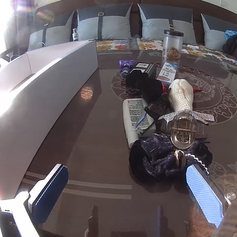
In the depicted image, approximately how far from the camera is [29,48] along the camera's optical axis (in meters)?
1.276

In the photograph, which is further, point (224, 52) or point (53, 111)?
point (224, 52)

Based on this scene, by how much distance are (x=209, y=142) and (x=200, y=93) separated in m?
0.167

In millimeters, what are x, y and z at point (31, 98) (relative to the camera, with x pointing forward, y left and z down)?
(184, 132, -31)

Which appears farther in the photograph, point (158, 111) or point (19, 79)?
point (19, 79)

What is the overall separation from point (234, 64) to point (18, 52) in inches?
79.76

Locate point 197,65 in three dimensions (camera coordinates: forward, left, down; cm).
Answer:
(48.5, -31.7, -22.3)

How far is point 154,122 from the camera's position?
0.704ft

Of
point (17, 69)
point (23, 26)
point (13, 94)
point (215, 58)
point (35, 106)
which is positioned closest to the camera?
point (13, 94)

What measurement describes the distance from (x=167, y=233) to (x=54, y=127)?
0.249 meters

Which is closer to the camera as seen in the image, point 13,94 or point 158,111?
point 13,94

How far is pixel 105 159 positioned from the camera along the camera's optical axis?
0.194 metres

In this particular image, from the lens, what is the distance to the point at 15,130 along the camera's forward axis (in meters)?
0.156

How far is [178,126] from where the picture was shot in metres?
0.172

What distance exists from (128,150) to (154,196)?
0.078 meters

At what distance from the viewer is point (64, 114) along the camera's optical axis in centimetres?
27.7

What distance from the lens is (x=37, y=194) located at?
64 millimetres

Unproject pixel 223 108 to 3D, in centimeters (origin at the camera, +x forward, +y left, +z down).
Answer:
(26.8, -24.7, -2.6)

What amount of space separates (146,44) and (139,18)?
43.6 cm

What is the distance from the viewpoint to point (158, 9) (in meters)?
1.045

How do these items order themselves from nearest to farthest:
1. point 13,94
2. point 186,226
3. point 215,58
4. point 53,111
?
point 186,226, point 13,94, point 53,111, point 215,58

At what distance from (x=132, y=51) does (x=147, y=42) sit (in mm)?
573

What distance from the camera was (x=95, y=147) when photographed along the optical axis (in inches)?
8.29
